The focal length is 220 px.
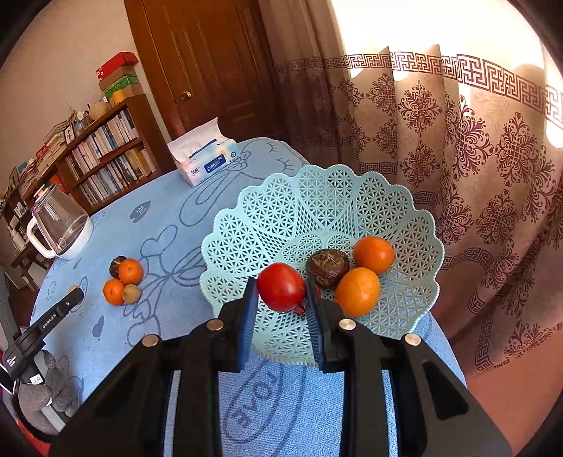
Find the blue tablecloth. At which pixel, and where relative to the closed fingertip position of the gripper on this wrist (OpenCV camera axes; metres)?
(158, 218), offset (-0.230, -0.058, 0.235)

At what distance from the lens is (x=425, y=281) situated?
140mm

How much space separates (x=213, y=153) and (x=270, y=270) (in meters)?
0.370

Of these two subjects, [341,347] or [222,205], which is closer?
[341,347]

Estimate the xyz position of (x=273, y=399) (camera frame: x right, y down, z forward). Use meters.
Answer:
(-0.004, 0.134, 0.133)

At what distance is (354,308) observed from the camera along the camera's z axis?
0.504ft

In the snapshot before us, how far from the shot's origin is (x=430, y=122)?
39.8 cm

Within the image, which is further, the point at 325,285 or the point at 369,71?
the point at 369,71

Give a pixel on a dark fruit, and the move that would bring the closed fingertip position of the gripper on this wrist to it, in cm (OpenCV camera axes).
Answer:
[328, 266], offset (4.2, -0.5, 5.7)

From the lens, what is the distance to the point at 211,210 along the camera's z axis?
336 millimetres

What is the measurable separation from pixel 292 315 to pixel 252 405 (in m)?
0.090

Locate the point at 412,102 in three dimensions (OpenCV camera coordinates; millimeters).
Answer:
(306, -295, 362)

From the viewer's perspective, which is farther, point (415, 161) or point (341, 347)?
point (415, 161)

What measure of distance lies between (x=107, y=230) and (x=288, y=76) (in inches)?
38.21

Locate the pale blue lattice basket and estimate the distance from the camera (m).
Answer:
[317,207], 0.259 m

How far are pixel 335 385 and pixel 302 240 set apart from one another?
0.158 m

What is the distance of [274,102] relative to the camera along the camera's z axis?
3.949 feet

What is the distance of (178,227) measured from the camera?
32.6cm

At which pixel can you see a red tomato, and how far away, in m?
(280, 286), 0.108 m

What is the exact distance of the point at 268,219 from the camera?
9.95 inches

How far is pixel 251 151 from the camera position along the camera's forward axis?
46.0 centimetres
